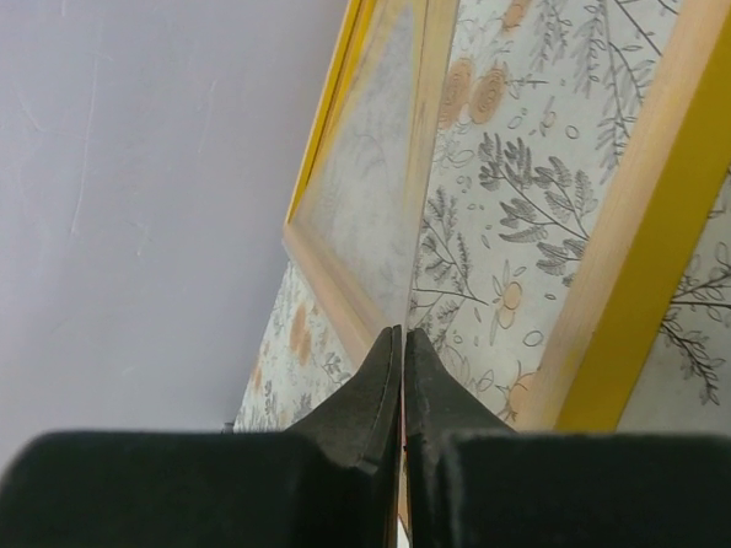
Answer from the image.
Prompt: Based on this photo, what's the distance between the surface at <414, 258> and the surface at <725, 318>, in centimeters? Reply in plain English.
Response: Around 18 cm.

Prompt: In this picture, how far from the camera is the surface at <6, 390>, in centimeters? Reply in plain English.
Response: I'd say 64 cm.

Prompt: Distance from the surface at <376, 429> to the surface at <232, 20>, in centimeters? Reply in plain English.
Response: Just about 52 cm.

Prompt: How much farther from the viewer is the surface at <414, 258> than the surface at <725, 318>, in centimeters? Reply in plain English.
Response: Approximately 17 cm.

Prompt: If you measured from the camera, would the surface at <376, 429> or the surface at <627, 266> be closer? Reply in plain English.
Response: Looks like the surface at <376, 429>.

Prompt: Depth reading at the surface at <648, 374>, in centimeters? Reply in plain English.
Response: Its depth is about 13 cm.

